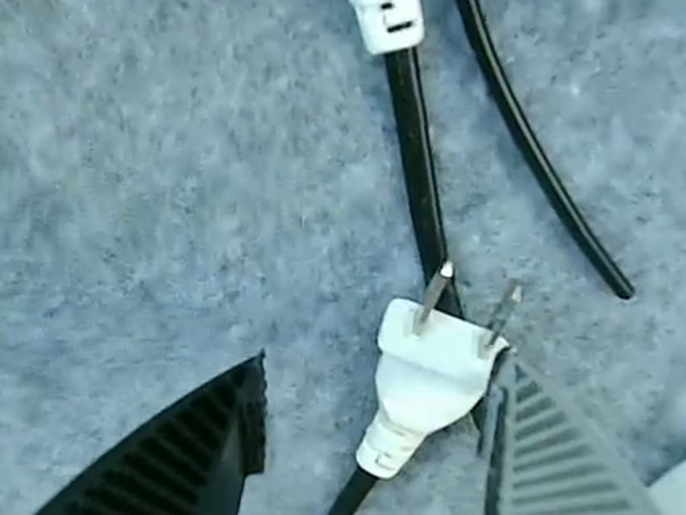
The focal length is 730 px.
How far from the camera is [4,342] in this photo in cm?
15.3

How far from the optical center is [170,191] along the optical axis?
0.462 feet

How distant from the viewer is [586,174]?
0.14 meters

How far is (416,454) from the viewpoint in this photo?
0.537 feet

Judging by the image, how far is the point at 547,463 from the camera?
0.328ft

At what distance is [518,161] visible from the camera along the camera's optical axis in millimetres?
139

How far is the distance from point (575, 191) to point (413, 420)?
53 mm

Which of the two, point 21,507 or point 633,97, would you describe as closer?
point 633,97

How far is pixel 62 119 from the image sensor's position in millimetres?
135

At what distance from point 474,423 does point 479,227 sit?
0.147 feet

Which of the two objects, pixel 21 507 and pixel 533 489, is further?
pixel 21 507

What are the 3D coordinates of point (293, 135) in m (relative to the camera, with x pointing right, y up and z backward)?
(-0.009, 0.023, -0.137)

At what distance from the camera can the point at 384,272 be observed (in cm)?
14.7

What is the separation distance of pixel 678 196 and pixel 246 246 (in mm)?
82

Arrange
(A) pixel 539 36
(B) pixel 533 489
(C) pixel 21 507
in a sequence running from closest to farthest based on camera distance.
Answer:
(B) pixel 533 489 → (A) pixel 539 36 → (C) pixel 21 507

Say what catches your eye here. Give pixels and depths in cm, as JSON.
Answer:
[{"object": "white two-prong plug", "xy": [429, 371], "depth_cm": 14.2}]

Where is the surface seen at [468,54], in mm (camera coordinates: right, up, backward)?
(22, 36, -132)
